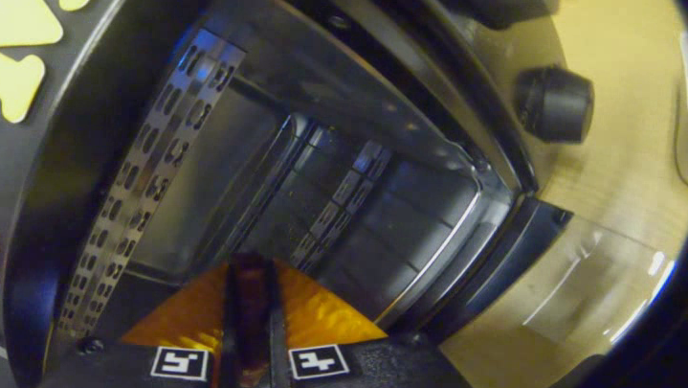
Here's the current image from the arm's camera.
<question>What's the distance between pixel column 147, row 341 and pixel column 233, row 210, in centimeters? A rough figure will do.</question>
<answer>21 centimeters</answer>
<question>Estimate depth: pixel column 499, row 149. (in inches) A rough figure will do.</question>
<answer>4 inches</answer>
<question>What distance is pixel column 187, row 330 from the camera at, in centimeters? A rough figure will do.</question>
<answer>8 centimeters</answer>
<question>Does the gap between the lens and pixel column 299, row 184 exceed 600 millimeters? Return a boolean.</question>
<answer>False</answer>
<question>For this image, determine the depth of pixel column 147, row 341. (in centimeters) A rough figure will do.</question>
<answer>7 centimeters</answer>
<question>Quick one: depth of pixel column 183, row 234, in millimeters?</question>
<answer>278 millimeters</answer>
